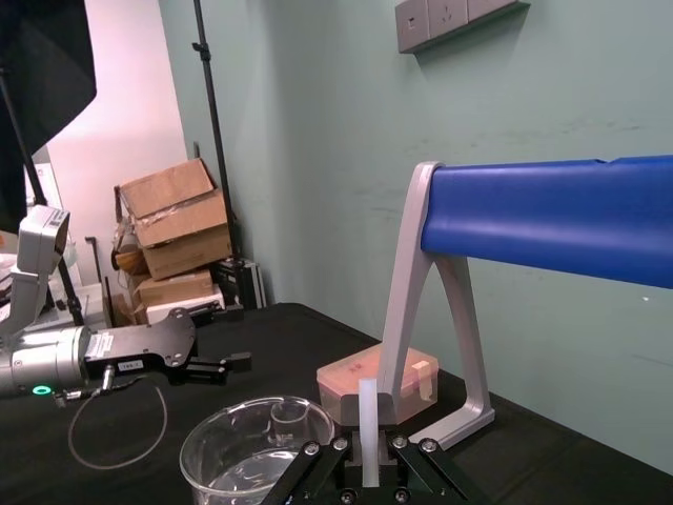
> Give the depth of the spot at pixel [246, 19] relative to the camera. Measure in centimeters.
146.7 centimeters
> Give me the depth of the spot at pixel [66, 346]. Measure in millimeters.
369 millimeters
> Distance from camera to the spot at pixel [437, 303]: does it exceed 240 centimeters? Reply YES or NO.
NO
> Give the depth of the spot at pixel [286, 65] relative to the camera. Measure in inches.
51.0 inches
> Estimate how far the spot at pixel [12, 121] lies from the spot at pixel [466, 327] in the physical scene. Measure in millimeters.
1131 millimeters
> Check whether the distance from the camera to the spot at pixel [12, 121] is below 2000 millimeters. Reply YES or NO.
YES
